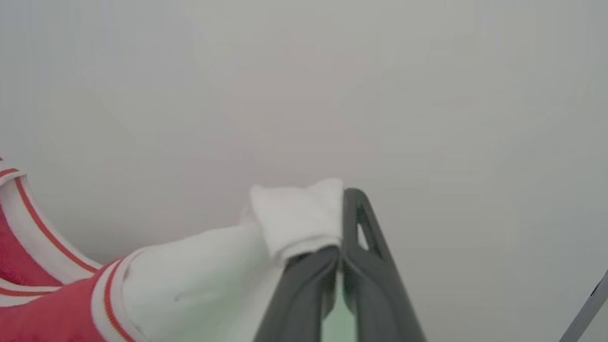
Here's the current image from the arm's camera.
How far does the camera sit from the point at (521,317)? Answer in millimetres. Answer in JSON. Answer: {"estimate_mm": 483}
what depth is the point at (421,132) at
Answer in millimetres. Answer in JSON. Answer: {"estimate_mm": 424}
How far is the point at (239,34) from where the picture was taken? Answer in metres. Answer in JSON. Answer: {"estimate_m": 0.451}
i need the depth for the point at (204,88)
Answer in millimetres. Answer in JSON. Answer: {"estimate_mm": 500}
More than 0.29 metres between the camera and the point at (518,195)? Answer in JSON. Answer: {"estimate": true}
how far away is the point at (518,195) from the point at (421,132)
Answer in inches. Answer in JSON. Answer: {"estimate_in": 5.2}
